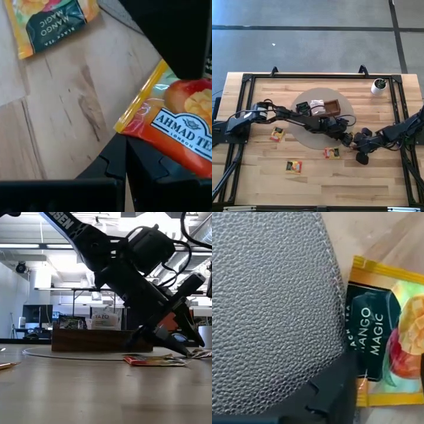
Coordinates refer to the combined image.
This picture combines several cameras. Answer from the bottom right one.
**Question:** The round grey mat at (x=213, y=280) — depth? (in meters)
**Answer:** ~0.091 meters

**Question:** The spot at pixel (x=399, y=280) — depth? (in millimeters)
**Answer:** ~114 millimeters

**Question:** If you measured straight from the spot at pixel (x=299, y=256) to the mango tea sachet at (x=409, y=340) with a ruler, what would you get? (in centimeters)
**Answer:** ~6.0 centimeters

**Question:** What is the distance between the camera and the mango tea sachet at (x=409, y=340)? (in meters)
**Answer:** ~0.110 meters

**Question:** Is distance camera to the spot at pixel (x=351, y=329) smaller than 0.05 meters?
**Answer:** No

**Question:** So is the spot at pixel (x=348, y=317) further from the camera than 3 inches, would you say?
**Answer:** Yes

